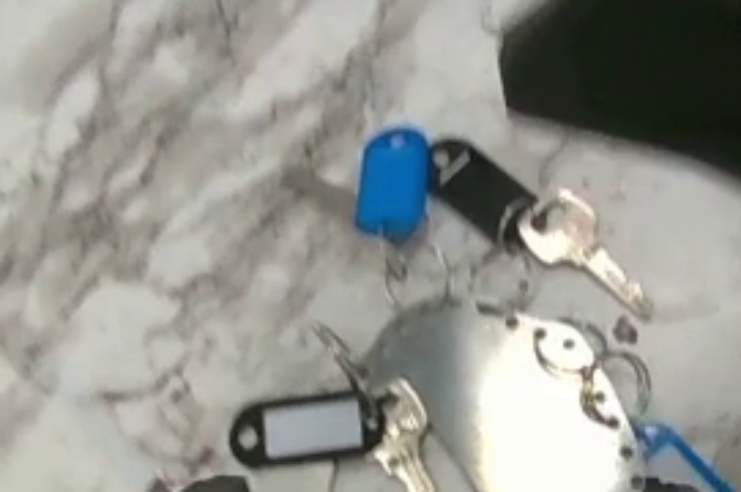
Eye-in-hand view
Trimming the image from the top edge downward, which of the blue-tag key at (392, 181) or the black-tag key at (307, 433) stays visible longer? The black-tag key.
Taking image rows numbered from the bottom, is the row of the black-tag key at (307, 433) minus the row of the blue-tag key at (392, 181) positive or negative? Negative.
